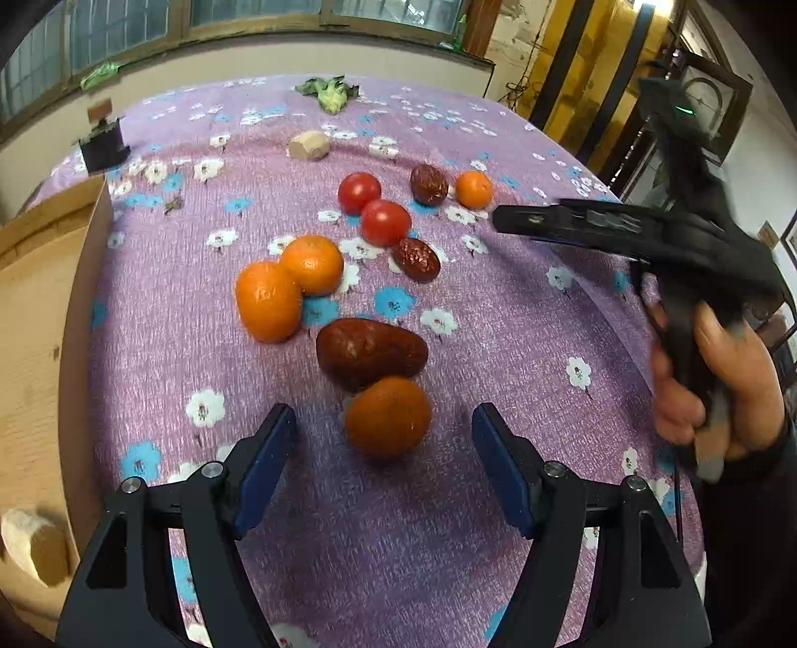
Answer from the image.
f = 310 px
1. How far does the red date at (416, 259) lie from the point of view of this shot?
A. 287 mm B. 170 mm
B
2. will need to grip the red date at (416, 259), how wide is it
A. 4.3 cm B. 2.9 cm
B
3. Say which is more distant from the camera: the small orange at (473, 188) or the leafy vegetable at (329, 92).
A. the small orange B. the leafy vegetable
B
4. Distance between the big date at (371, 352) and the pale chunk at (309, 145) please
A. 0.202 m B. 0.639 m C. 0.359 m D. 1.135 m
A
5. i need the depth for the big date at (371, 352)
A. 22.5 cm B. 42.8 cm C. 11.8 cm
C
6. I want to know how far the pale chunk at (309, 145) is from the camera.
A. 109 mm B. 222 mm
B
